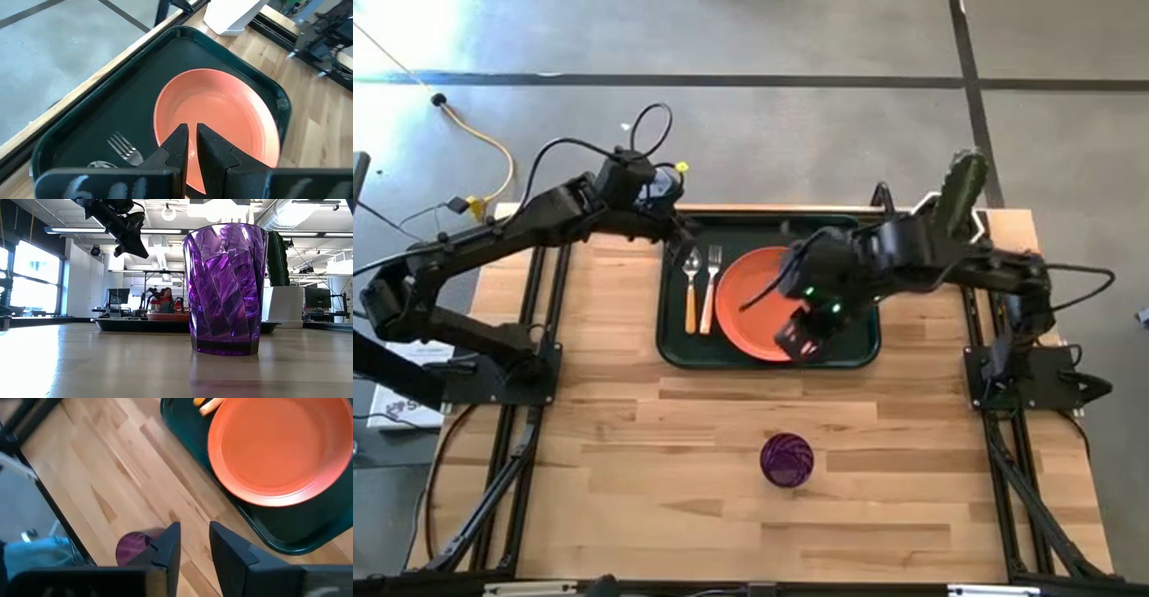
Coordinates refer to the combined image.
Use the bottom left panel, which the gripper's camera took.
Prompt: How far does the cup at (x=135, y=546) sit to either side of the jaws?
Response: left: 9.0 cm

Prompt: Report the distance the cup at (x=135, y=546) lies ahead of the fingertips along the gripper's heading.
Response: roughly 16.8 cm

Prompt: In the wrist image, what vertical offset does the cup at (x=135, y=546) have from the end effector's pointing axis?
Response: down: 13.6 cm

